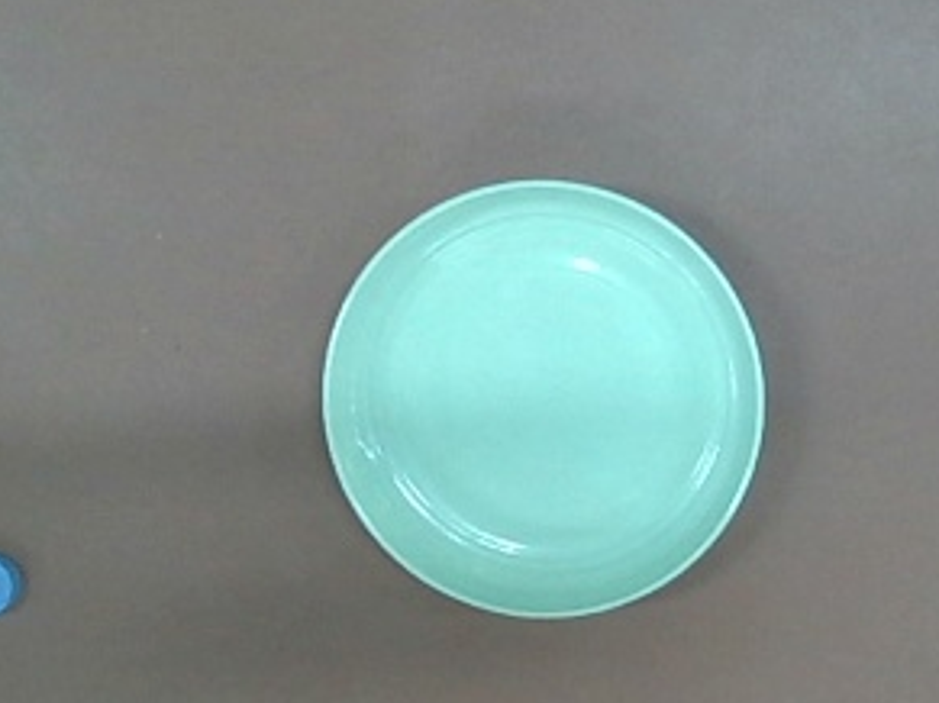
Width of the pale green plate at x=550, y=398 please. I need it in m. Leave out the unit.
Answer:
0.200
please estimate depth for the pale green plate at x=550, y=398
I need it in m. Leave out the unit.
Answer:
0.581
